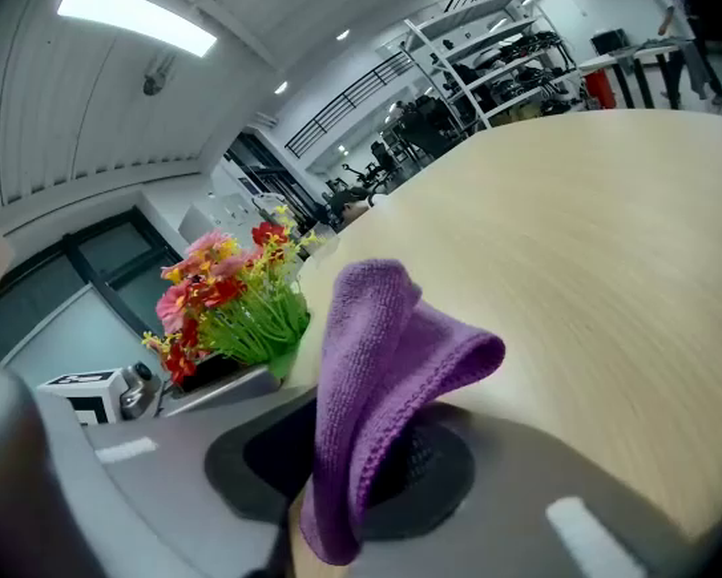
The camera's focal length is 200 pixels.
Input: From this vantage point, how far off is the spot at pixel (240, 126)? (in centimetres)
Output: 212 cm
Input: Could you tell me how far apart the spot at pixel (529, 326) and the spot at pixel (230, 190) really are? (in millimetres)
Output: 4035 mm
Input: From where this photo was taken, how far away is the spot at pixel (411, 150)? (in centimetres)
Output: 465 cm
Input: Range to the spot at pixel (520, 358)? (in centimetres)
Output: 12 cm
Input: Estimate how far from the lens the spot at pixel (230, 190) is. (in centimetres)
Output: 288 cm
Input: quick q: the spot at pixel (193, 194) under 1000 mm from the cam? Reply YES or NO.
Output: NO
